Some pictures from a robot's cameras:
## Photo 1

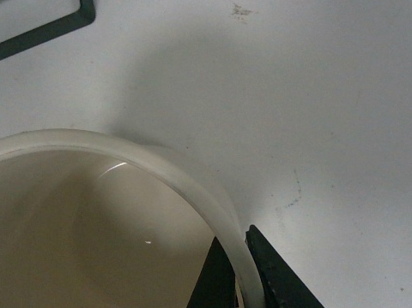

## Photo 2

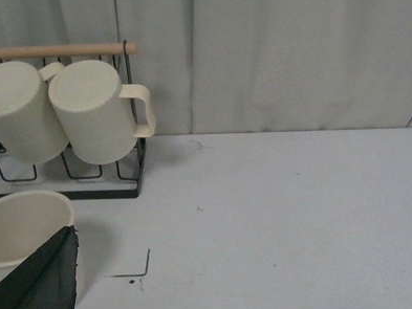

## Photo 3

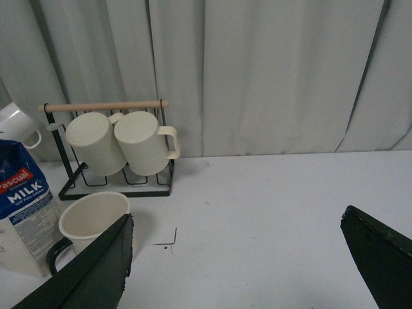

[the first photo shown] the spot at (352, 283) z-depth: 15.7 cm
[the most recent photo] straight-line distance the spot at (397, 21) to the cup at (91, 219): 63.2 cm
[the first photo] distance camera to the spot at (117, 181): 15.9 cm
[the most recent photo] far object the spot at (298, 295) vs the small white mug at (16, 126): the small white mug at (16, 126)
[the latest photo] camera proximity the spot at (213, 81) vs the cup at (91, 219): the cup at (91, 219)
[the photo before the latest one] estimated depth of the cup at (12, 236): 40.4 cm
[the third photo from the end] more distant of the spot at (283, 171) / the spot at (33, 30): the spot at (33, 30)
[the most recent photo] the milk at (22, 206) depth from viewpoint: 32.2 cm
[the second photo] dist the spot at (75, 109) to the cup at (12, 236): 13.7 cm
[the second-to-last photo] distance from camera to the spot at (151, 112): 46.4 cm
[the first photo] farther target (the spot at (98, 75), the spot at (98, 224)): the spot at (98, 75)
